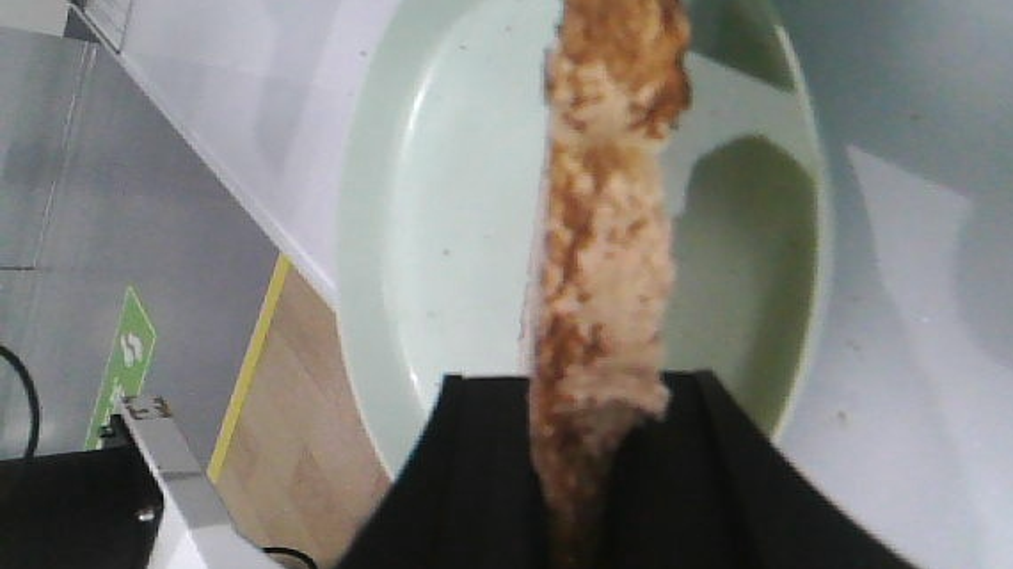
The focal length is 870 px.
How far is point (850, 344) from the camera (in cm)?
19.2
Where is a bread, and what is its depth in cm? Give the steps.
Pixel: (617, 91)
Edges: (544, 255), (670, 261)
Size in the image = sqrt((670 - 544)**2 + (261 - 255)**2) = 126 px
Real size ~ 1.4 cm
Depth = focal length * real size / size in the image = 870 * 1.4 / 126 = 9.7 cm
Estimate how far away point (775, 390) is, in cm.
18.9
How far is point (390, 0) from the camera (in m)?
0.331
